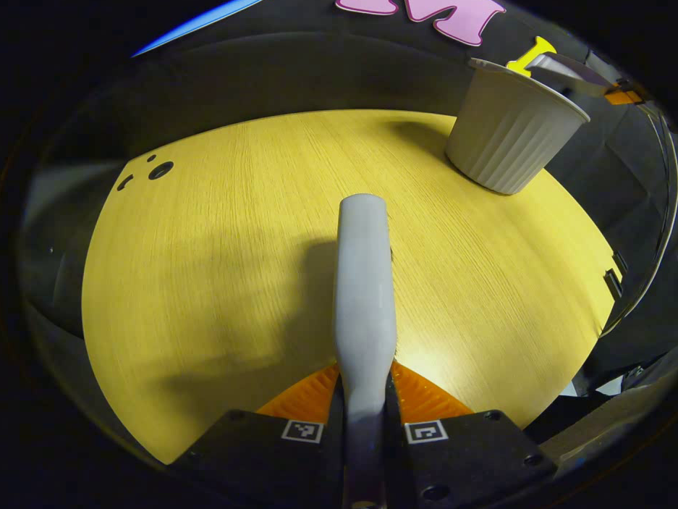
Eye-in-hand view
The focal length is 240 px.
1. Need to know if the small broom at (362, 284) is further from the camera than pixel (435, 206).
no
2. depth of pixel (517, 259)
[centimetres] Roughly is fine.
It's 25 cm away.
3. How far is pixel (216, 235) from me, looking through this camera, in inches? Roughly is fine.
Approximately 9 in.
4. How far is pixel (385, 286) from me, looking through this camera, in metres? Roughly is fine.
Close to 0.12 m.
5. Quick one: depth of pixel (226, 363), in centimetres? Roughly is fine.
That's 17 cm.
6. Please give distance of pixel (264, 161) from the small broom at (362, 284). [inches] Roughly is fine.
Best guess: 11 in.
